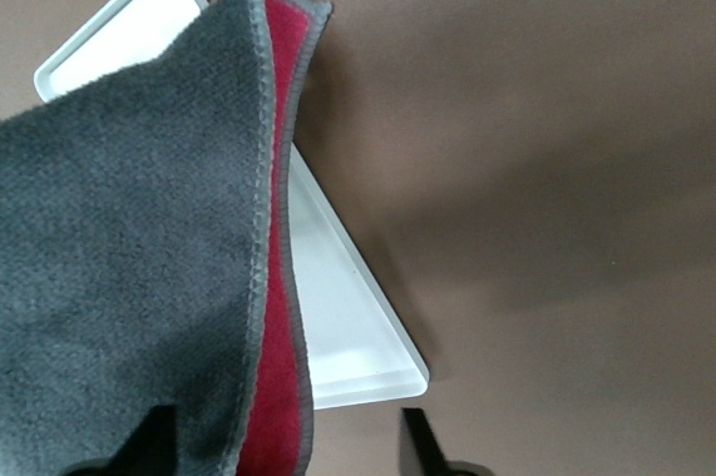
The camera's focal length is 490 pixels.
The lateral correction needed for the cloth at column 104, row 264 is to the left.
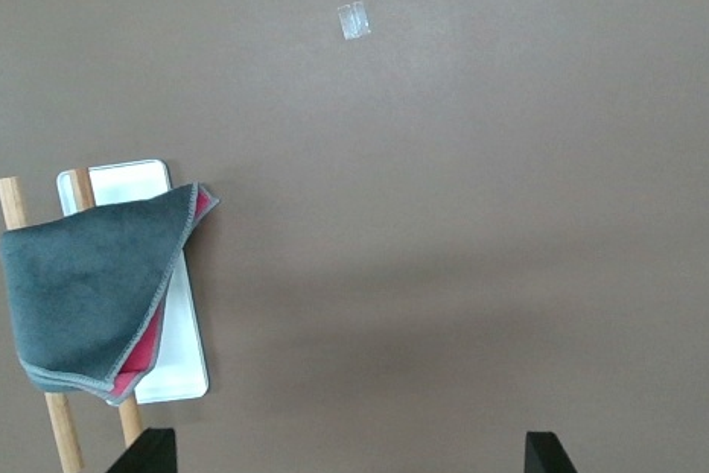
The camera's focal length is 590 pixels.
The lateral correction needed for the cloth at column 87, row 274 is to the left.
